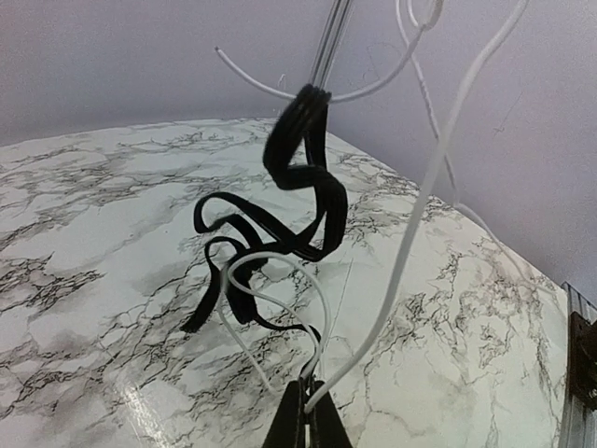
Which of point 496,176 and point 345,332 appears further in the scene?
point 496,176

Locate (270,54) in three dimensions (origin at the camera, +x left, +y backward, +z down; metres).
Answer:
(0.074, -0.605, -0.378)

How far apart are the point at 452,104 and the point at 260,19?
1.383ft

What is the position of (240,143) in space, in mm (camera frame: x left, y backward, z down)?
(106, -502, -144)

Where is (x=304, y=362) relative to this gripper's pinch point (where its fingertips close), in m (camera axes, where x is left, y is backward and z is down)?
(0.001, -0.119, 0.041)

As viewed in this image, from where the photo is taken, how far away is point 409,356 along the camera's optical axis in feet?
0.788

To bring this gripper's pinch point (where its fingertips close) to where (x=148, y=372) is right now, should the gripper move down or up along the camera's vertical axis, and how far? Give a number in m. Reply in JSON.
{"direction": "down", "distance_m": 0.037}

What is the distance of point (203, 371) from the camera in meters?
0.183

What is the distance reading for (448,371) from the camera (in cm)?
23.5

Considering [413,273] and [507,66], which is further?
[507,66]

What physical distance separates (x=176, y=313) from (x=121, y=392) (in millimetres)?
74

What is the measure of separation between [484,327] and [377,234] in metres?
0.172

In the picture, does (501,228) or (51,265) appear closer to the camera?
(51,265)

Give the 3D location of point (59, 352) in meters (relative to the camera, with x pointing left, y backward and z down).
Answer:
(0.160, -0.152, 0.080)

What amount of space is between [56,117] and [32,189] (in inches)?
7.63

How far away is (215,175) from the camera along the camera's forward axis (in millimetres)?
392

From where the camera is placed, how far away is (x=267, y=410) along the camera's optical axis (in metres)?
0.174

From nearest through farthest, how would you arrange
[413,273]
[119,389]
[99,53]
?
[119,389] → [413,273] → [99,53]

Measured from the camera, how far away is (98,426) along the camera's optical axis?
12.9 cm

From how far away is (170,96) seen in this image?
0.507 meters

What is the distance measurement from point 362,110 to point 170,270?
0.603m

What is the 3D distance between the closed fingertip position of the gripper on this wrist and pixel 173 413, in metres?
0.113

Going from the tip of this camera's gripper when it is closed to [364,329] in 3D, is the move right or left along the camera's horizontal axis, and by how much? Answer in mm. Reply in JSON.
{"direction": "right", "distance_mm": 49}

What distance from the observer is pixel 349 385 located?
0.204 m

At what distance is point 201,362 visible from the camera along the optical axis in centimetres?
18.8

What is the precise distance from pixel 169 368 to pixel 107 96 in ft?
1.508

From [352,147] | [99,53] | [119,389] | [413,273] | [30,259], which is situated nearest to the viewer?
[119,389]
